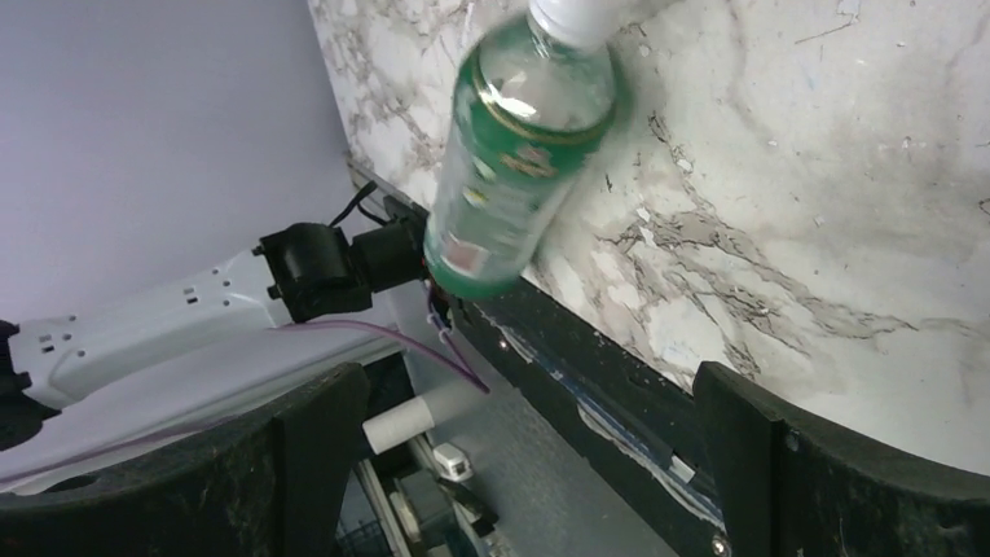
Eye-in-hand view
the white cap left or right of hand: Right.
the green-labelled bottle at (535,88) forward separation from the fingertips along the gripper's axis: 104 millimetres.
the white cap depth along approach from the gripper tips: 103 millimetres.
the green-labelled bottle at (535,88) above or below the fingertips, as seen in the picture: Above.
